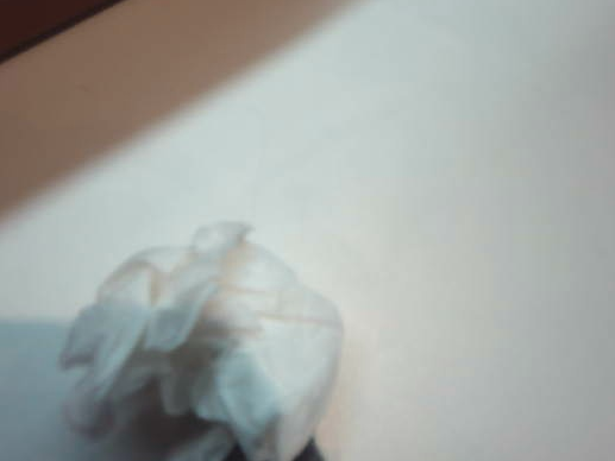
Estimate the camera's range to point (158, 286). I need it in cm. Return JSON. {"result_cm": 10.2}
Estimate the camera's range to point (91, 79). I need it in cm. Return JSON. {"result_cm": 12.9}
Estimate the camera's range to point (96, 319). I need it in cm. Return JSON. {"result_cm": 10.3}
